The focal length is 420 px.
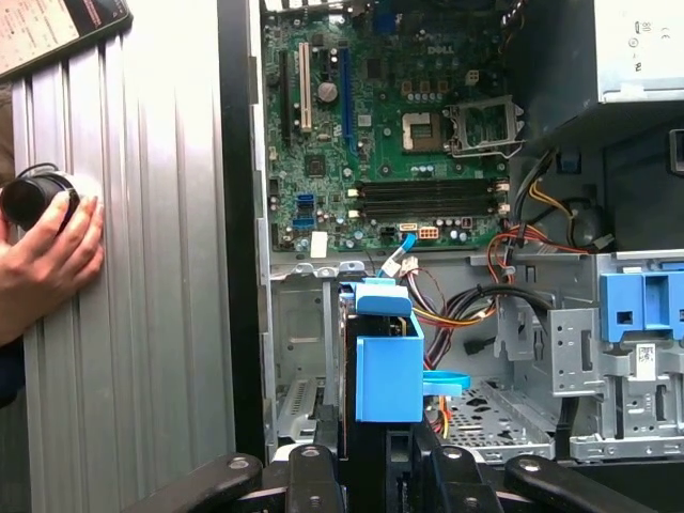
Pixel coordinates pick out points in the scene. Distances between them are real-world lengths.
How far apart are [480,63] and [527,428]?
0.344 meters

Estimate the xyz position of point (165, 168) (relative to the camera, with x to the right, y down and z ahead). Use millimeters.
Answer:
(-187, -100, 445)

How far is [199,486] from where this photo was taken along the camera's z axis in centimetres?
9.2

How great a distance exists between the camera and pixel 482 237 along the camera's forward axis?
16.98 inches

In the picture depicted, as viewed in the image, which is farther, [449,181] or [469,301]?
[449,181]

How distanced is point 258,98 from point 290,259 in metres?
0.188

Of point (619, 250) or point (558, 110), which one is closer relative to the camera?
point (558, 110)

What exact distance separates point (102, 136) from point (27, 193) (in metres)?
0.095

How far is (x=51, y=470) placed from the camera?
0.444m

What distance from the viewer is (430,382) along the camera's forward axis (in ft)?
0.896

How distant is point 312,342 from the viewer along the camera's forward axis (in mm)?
445

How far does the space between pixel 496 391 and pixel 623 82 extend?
0.274m

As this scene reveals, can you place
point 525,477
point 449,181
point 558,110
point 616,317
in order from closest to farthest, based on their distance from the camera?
point 525,477
point 616,317
point 558,110
point 449,181

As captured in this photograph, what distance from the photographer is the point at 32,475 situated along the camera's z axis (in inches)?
17.46

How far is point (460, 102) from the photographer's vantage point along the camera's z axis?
42.5cm

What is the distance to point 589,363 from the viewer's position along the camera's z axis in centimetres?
29.0

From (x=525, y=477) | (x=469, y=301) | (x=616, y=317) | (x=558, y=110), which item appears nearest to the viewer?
(x=525, y=477)

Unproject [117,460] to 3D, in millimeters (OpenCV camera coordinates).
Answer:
(-241, 212, 448)

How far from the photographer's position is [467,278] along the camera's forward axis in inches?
17.49

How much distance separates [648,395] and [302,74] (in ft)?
1.292

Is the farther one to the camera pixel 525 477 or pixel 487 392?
pixel 487 392

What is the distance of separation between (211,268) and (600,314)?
13.98 inches

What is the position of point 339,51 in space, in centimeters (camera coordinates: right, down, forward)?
(-0.3, -21.3, 42.5)
